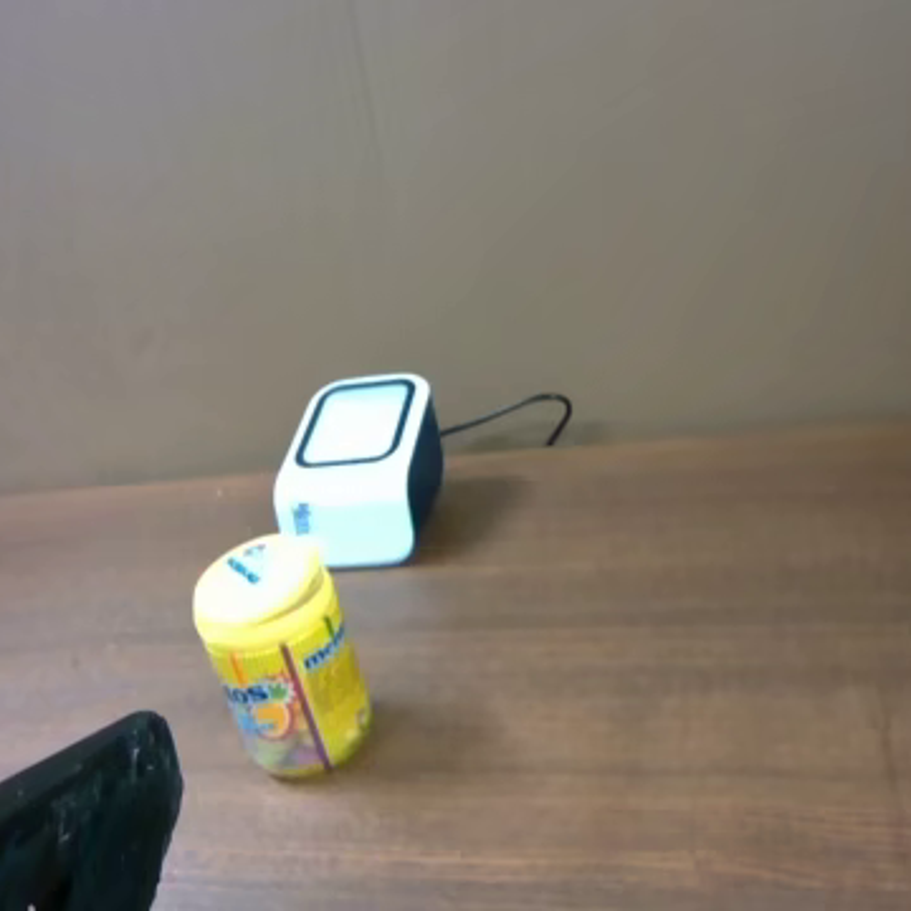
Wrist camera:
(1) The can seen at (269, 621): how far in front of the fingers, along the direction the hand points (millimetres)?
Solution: ~196 millimetres.
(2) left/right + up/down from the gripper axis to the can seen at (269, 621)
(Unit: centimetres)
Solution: Left by 12.3 centimetres and down by 12.5 centimetres.
